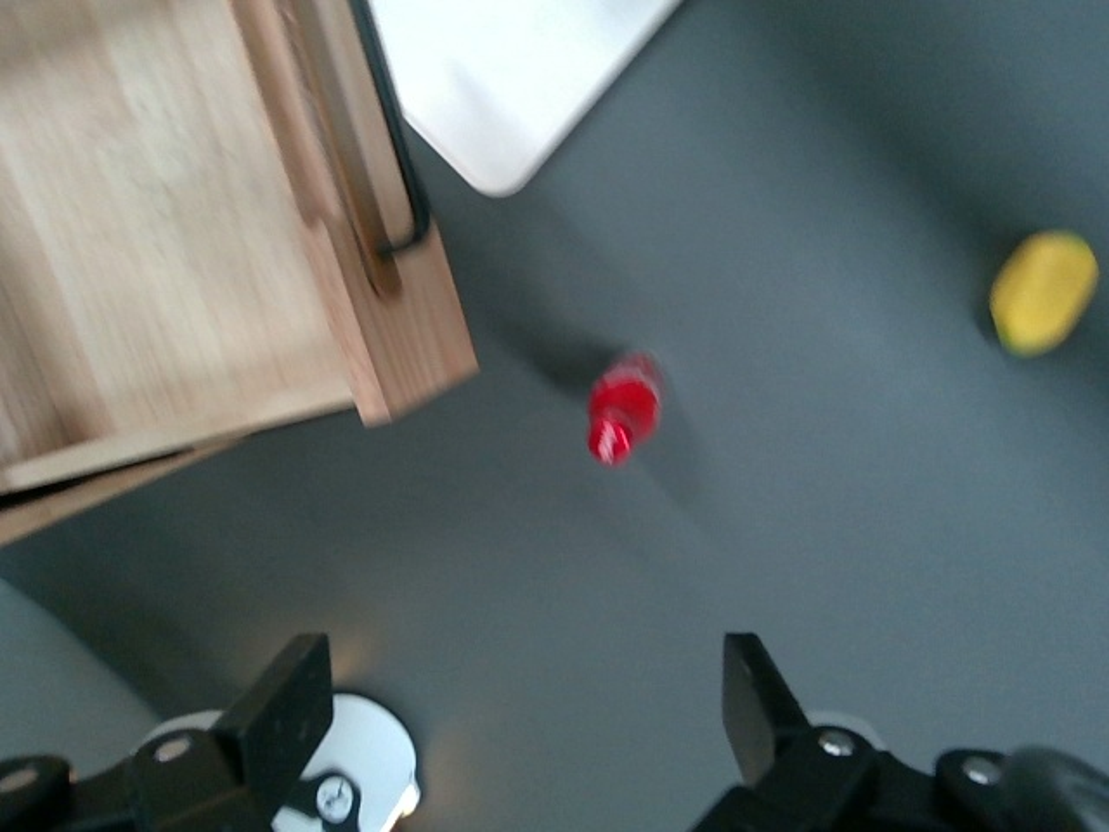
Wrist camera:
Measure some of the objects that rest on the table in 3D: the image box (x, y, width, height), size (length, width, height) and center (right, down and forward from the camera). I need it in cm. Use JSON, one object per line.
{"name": "red bottle", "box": [587, 354, 75, 112], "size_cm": [4.8, 4.3, 18.4], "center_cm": [5.9, -1.8, 51.1]}
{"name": "yellow object", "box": [989, 231, 110, 126], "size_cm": [8.9, 5.7, 4.5], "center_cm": [36.3, -9.4, 49.6]}

